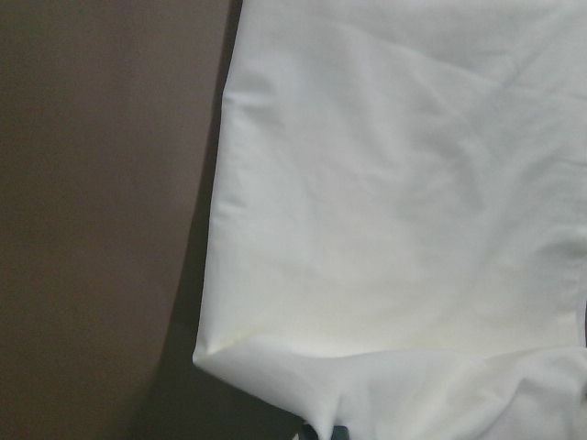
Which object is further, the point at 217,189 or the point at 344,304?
the point at 344,304

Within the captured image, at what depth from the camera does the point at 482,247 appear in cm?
31.5

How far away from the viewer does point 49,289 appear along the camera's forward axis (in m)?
0.242

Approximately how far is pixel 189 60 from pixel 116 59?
0.136 ft

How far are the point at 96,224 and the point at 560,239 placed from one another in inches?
13.21

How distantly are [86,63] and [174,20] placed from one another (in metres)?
0.057

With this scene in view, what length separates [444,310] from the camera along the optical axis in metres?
0.305

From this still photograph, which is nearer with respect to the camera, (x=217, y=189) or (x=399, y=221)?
(x=217, y=189)

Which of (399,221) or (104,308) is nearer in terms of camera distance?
(104,308)

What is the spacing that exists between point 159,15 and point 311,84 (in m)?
0.099

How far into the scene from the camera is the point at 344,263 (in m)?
0.281

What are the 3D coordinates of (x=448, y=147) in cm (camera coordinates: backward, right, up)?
(-30.0, 10.8, 5.3)

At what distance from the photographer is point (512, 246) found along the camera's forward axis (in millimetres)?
324

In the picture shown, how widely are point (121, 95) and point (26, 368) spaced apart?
16.4 centimetres

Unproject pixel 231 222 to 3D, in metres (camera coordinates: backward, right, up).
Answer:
(-0.259, -0.038, 0.000)

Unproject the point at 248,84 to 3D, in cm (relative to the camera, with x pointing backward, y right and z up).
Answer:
(-26.2, -2.8, 8.5)

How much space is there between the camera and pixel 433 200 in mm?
300

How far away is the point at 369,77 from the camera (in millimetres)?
283

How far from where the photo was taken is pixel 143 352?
25.8 cm

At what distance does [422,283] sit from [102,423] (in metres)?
0.223

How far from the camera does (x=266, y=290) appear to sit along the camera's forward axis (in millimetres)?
266
